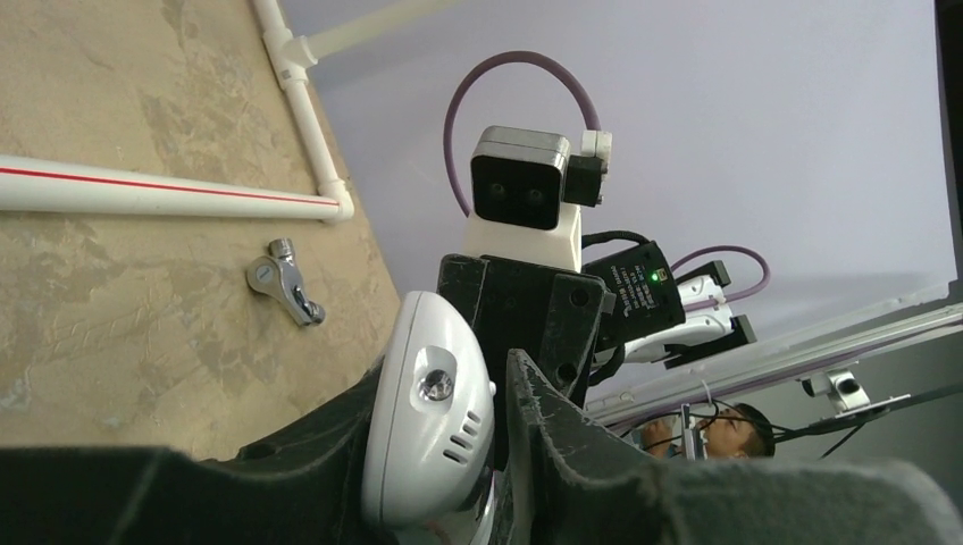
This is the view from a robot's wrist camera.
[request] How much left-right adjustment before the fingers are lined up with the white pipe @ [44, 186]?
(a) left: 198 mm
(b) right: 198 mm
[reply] a
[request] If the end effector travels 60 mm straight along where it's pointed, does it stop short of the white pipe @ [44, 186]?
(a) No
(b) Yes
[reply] b
